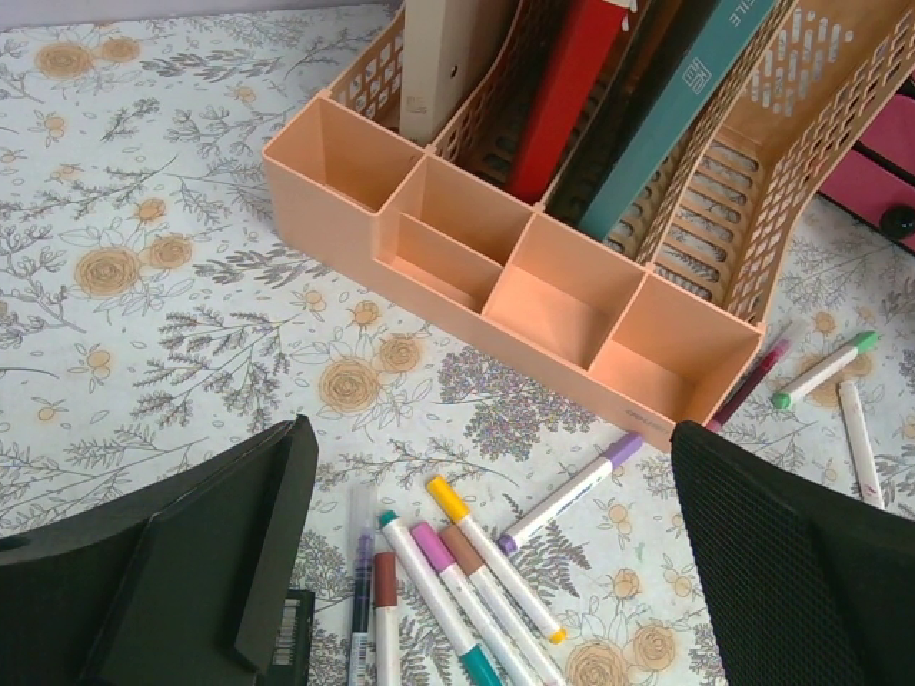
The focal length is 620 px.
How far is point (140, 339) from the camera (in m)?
0.397
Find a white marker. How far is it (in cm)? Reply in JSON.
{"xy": [801, 386], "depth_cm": 46.8}
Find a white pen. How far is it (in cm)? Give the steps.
Position in the image: (443, 493)
Edge pixels: (433, 481), (561, 641)
Size in the image = √((561 - 433)² + (641 - 481)²) = 205 px
Real size ≈ 12.2 cm
Depth = focal length · real size / size in the image = 620 · 12.2 / 205 = 36.9 cm
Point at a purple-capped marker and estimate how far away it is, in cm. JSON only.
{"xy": [628, 443], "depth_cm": 42.3}
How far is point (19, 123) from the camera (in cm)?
44.7
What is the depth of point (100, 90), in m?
0.473
